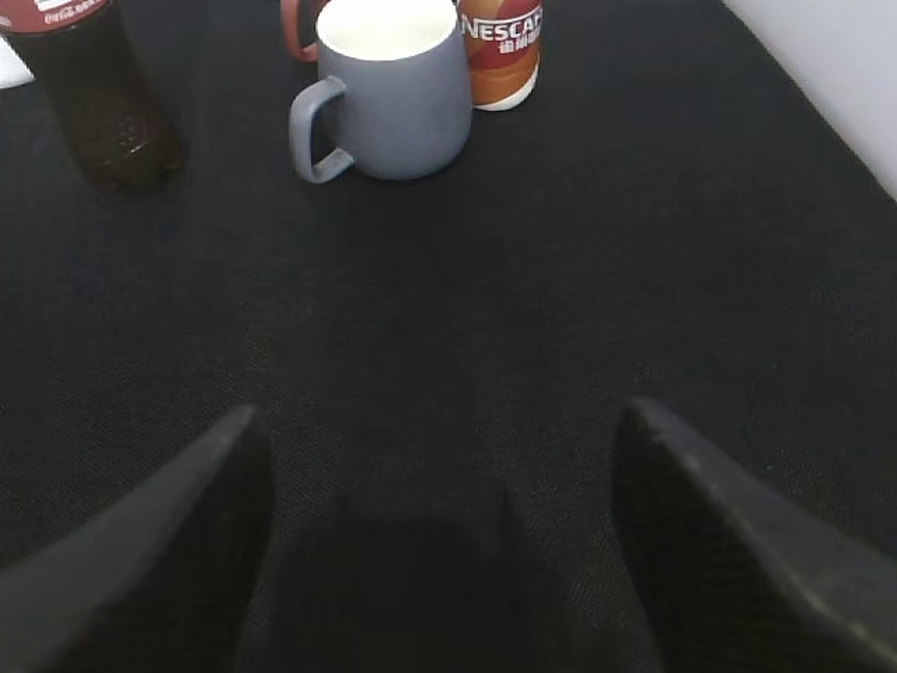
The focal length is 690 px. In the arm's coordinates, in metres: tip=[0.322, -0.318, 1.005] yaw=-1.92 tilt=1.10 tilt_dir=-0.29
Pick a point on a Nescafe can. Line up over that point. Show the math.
Nescafe can: at (502, 49)
Spot straight below the gripper: (482, 628)
Gap right in the picture ~ 0.023 m
Gap up in the picture ~ 0.249 m
Picture right, in the arm's axes = (cos(yaw), sin(yaw)) = (cos(-1.92), sin(-1.92)) = (-0.342, -0.940)
Picture up, in the arm's axes = (-sin(yaw), cos(yaw)) = (0.940, -0.342)
Move = gap right * picture right + gap up * picture up = 0.023 * (-0.342, -0.940) + 0.249 * (0.940, -0.342) = (0.226, -0.107) m
New position = tip + move = (0.322, -0.318) + (0.226, -0.107) = (0.548, -0.425) m
Length of the move = sqrt(0.226**2 + (-0.107)**2) = 0.250 m
Lined up before the move (within 0.02 m)? 0.250 >= 0.02, so no
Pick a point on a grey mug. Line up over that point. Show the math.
Grey mug: at (386, 91)
Spot straight below the gripper: (482, 628)
Gap right in the picture ~ -0.029 m
Gap up in the picture ~ 0.198 m
Picture right, in the arm's axes = (cos(yaw), sin(yaw)) = (cos(-1.92), sin(-1.92)) = (-0.342, -0.940)
Picture up, in the arm's axes = (-sin(yaw), cos(yaw)) = (0.940, -0.342)
Move = gap right * picture right + gap up * picture up = -0.029 * (-0.342, -0.940) + 0.198 * (0.940, -0.342) = (0.196, -0.040) m
New position = tip + move = (0.322, -0.318) + (0.196, -0.040) = (0.518, -0.358) m
Length of the move = sqrt(0.196**2 + (-0.040)**2) = 0.200 m
Lined up before the move (within 0.02 m)? 0.200 >= 0.02, so no
